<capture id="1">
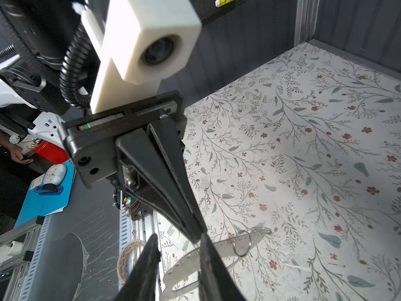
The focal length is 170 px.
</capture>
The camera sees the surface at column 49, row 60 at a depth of 12.3 centimeters.
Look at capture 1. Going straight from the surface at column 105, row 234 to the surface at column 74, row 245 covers 12.0 centimeters.
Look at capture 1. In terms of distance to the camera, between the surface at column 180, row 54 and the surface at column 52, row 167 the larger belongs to the surface at column 52, row 167.
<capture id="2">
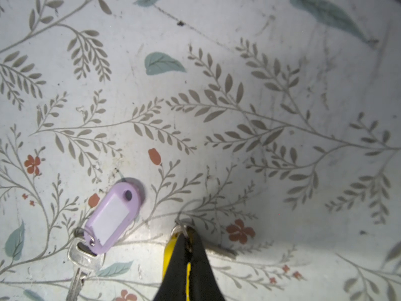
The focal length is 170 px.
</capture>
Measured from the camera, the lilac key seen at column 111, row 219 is 10.0 centimeters away.
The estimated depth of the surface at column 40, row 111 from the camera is 10.0 centimeters.
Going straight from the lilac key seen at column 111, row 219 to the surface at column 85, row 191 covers 2.6 centimeters.
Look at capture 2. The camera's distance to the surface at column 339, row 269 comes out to 9.8 centimeters.
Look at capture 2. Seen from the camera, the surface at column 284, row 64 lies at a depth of 8.6 centimeters.
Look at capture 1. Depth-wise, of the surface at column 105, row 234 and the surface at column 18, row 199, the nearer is the surface at column 105, row 234.
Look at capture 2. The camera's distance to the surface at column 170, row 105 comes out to 9.3 centimeters.
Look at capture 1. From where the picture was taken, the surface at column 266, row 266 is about 35.2 centimeters away.
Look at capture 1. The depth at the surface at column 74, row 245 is 50.8 centimeters.
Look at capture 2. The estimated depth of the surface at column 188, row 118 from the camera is 9.3 centimeters.
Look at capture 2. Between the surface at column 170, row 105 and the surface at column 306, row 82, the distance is 7.0 centimeters.
